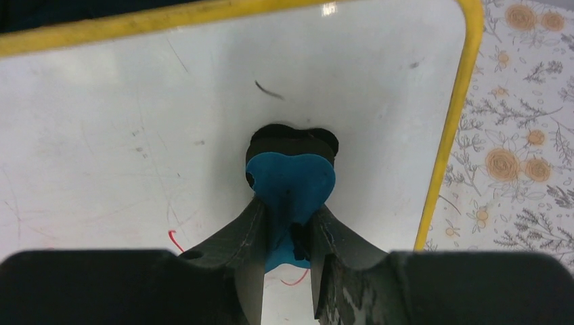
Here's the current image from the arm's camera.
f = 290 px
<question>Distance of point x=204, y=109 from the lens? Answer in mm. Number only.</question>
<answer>121</answer>
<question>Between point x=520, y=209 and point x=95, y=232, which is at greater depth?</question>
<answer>point x=520, y=209</answer>
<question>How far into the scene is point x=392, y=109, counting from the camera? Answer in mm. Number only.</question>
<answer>130</answer>
